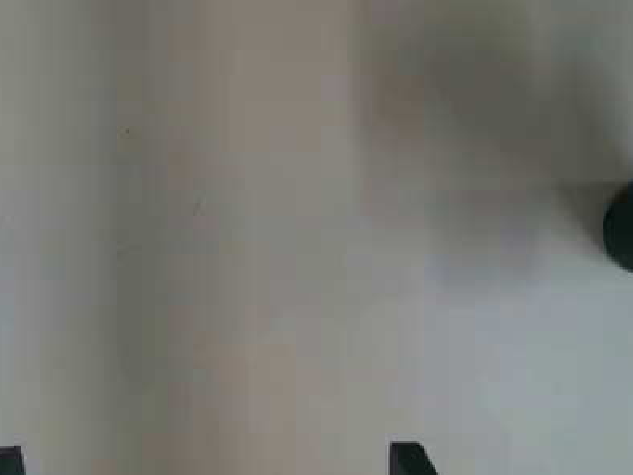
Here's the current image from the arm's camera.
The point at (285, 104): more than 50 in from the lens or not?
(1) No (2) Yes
(1) No
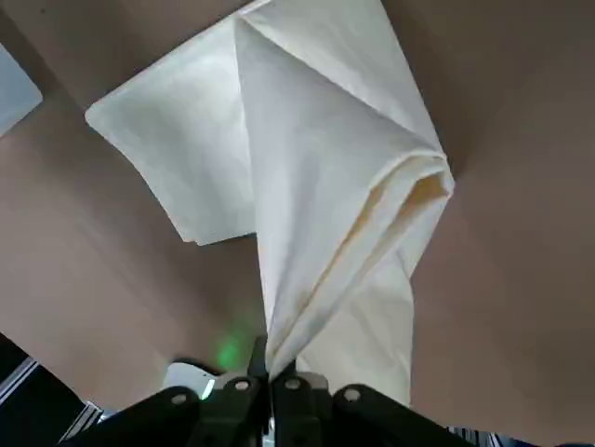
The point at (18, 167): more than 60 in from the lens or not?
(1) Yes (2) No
(2) No
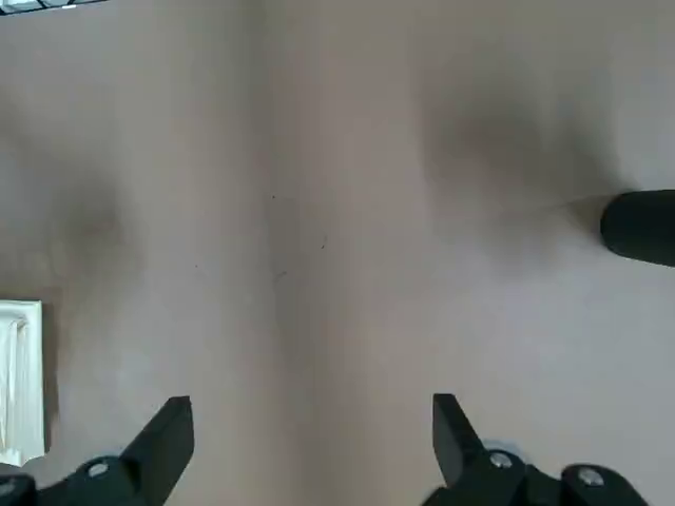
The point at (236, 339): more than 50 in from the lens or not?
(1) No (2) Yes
(1) No
